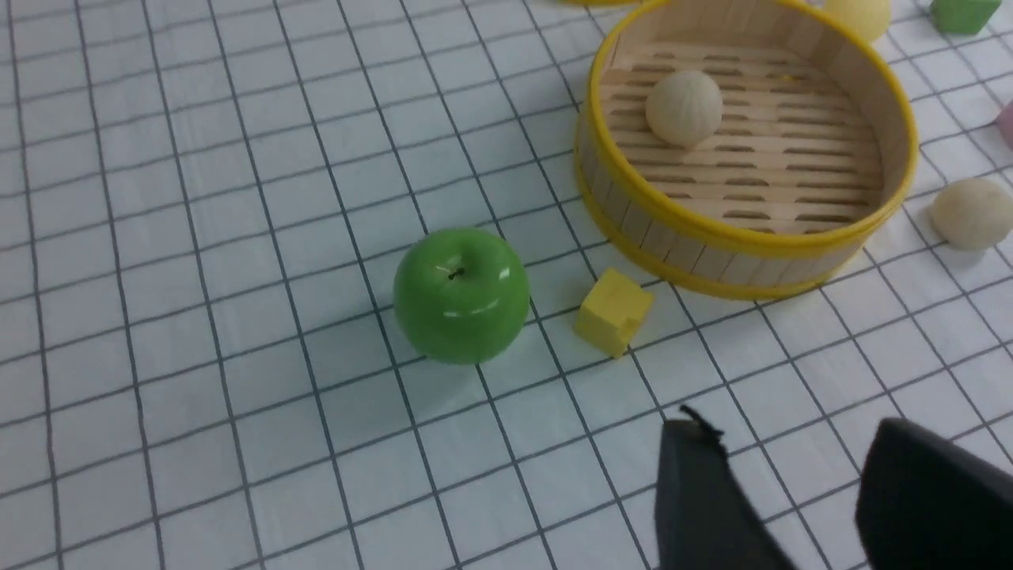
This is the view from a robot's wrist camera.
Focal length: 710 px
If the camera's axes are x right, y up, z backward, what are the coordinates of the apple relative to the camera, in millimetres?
-26, 2, -389
